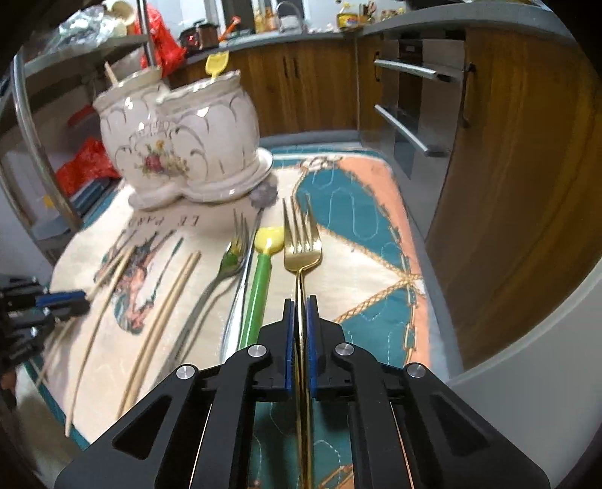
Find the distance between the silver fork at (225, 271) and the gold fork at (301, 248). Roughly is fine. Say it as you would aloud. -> six centimetres
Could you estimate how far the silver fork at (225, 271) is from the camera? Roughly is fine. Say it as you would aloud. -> sixteen centimetres
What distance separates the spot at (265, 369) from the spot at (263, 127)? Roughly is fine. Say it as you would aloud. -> one hundred fifty-eight centimetres
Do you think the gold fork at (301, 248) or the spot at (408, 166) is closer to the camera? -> the gold fork at (301, 248)
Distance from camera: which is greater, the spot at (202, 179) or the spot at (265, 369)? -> the spot at (202, 179)
